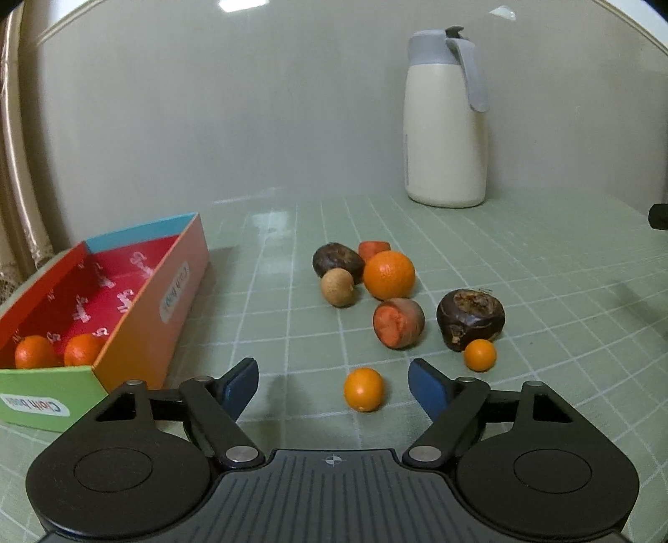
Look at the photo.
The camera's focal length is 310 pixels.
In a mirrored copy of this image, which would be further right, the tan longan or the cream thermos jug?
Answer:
the tan longan
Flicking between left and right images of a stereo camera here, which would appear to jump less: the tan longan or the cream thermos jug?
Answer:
the cream thermos jug
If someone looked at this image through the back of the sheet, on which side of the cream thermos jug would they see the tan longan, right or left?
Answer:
right
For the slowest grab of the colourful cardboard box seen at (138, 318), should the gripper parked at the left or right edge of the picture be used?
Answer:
right
